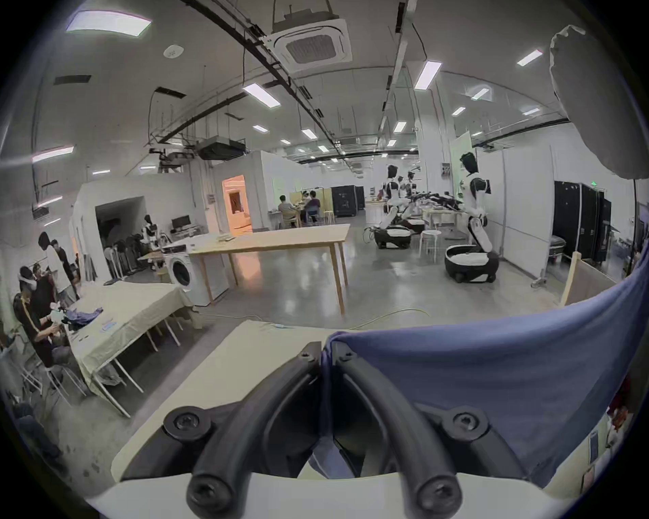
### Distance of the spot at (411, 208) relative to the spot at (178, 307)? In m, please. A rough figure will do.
The straight-line distance between the spot at (178, 307) and the spot at (411, 208) is 4.8 m.

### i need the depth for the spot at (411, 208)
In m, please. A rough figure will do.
Measured from the camera, the spot at (411, 208) is 4.3 m away.

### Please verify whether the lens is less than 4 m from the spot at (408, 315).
yes

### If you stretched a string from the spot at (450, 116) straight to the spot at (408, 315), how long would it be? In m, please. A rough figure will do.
The distance from the spot at (450, 116) to the spot at (408, 315) is 5.7 m.

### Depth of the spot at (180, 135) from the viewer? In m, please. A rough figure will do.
The spot at (180, 135) appears at a camera distance of 4.4 m.

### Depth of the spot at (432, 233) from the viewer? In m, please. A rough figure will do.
Measured from the camera, the spot at (432, 233) is 2.6 m away.

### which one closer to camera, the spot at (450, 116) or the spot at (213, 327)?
Between the spot at (450, 116) and the spot at (213, 327), the one more in the foreground is the spot at (213, 327).

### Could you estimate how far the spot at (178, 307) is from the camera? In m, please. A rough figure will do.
The distance from the camera to the spot at (178, 307) is 1.4 m.

